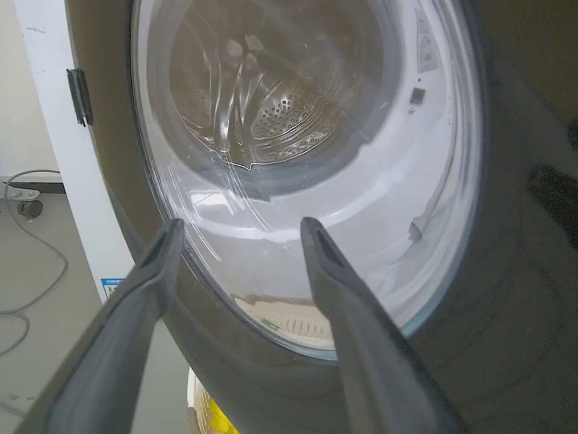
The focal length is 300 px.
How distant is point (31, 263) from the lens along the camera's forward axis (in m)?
0.663

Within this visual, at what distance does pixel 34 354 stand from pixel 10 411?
0.345 ft

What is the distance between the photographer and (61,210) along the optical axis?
0.843 m

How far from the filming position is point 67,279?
2.110ft

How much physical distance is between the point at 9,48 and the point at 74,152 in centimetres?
63.8

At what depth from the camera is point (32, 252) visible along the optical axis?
2.270ft

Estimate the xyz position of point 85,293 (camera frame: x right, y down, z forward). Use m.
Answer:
(-0.473, 0.179, 0.622)

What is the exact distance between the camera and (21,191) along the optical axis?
0.791 m

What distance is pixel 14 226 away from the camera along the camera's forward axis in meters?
0.759

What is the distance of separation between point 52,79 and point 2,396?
1.780 ft

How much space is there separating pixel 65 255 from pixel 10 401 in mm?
363

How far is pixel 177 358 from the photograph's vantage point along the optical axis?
549 millimetres

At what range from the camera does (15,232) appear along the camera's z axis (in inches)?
29.11

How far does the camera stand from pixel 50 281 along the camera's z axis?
0.630m

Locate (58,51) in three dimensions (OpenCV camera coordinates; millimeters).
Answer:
(-259, -187, 286)

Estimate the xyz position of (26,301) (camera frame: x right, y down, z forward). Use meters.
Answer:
(-0.593, 0.194, 0.580)
